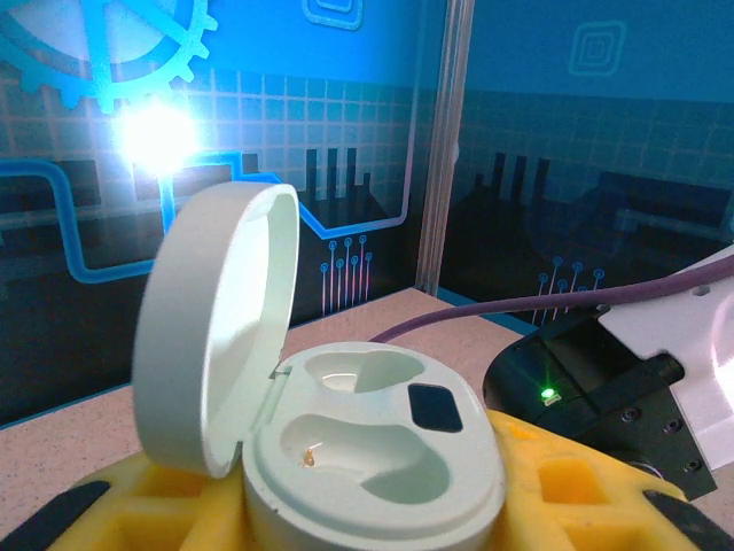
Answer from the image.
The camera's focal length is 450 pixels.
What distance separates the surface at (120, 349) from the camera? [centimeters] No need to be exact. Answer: 61 centimeters
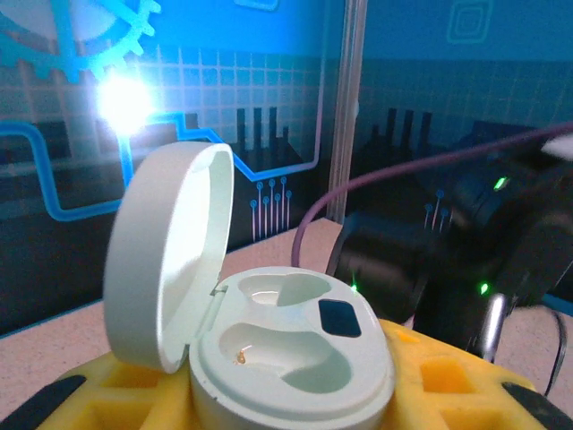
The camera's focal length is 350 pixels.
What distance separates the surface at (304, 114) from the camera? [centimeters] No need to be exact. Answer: 82 centimeters
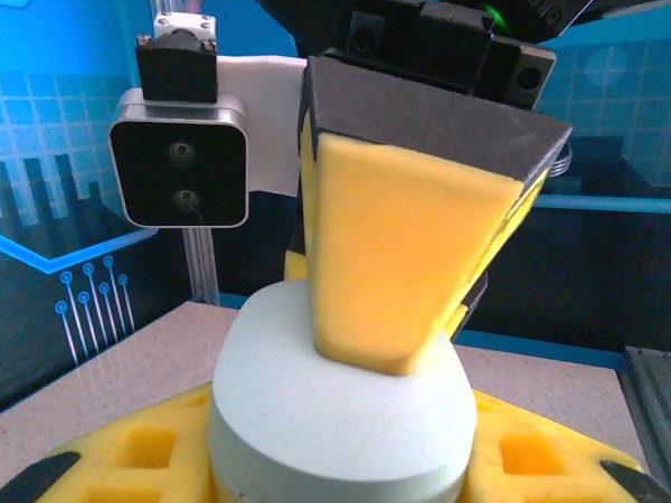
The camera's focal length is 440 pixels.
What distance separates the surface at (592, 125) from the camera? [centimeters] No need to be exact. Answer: 56 centimeters
